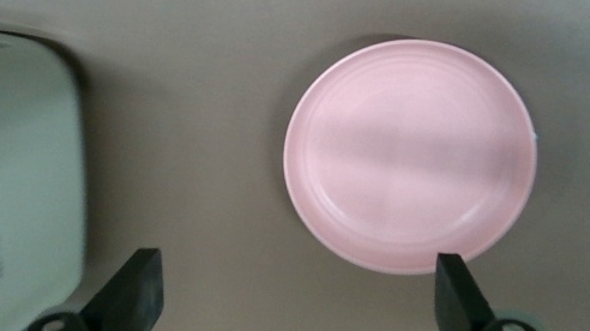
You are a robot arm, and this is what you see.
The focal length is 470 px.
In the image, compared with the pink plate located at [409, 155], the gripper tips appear lower.
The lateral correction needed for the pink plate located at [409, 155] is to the right.
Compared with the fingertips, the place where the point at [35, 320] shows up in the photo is lower.
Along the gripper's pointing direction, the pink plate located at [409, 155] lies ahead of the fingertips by 231 millimeters.
